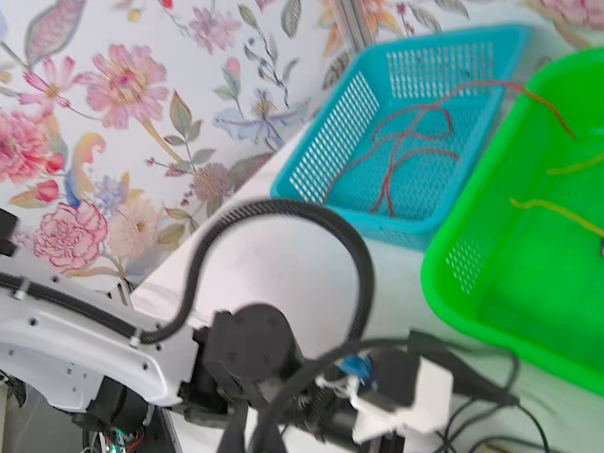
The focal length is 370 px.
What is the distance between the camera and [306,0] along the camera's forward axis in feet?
2.564

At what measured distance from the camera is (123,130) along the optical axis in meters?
0.677

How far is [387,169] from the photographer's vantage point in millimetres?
652

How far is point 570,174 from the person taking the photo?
0.515 m

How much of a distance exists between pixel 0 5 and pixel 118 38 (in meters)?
0.170

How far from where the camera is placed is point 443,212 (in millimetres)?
435

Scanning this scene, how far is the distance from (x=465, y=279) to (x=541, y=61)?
370 mm

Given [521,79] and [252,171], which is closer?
[521,79]

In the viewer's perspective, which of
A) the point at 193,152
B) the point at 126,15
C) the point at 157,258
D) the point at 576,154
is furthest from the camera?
the point at 157,258

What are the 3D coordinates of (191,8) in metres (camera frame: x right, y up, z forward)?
(-0.204, 0.367, 0.661)

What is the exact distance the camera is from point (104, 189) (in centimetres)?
69.9

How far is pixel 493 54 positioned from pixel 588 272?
0.326 m

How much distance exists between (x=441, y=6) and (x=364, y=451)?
0.664 metres

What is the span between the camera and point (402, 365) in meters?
0.234

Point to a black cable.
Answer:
(306, 371)

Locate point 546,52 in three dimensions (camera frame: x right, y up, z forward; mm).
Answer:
(347, 234, 601)

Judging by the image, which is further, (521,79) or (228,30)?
(228,30)

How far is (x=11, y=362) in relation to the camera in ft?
0.960
